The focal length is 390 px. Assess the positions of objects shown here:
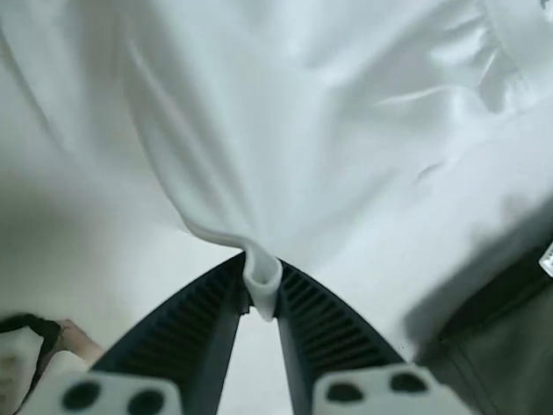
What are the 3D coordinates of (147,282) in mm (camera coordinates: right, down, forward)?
(-57, 34, 178)

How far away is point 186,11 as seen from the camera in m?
0.158

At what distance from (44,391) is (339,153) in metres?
0.146

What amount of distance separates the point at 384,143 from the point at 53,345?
0.572 feet

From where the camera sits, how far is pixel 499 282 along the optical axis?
208 millimetres

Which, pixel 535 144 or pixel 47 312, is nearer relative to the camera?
pixel 47 312

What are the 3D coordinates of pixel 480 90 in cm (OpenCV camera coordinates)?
(10.0, -5.7, 19.3)

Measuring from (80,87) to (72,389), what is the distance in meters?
0.123

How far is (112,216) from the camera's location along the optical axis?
0.555 feet

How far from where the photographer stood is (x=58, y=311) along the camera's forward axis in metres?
0.172

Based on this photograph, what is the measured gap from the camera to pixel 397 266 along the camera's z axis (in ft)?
0.666

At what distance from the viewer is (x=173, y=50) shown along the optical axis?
15.2 cm

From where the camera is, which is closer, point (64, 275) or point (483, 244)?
point (64, 275)

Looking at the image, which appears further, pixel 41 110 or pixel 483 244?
pixel 483 244

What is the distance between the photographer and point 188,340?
9.2 cm

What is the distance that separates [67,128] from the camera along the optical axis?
159mm

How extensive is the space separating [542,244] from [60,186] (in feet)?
0.800

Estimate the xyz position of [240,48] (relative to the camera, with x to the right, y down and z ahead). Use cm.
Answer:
(-1.5, -6.7, 16.7)

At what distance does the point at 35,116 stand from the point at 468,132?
7.61 inches

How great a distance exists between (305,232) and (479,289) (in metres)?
0.107

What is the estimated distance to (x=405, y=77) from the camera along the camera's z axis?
0.184 meters
